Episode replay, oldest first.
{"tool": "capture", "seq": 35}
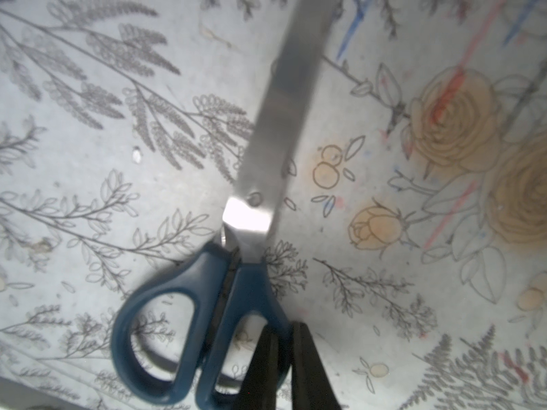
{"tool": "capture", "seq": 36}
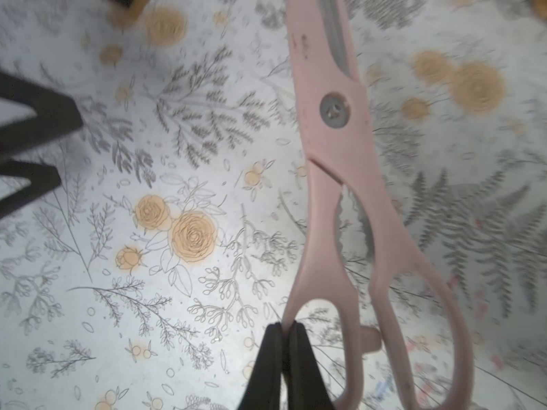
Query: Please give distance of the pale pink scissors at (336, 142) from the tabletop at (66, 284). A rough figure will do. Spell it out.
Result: twenty-four centimetres
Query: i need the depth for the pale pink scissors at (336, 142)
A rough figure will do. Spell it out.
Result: eight centimetres
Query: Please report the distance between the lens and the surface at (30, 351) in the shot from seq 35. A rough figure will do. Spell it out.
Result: ten centimetres
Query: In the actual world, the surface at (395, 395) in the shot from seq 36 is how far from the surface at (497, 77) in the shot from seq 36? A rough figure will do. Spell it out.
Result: twenty-five centimetres
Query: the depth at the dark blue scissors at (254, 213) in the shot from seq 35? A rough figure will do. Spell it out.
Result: eight centimetres
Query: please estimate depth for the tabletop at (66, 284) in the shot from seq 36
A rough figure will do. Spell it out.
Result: twenty centimetres
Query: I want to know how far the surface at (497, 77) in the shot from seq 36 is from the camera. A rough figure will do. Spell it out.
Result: eighteen centimetres
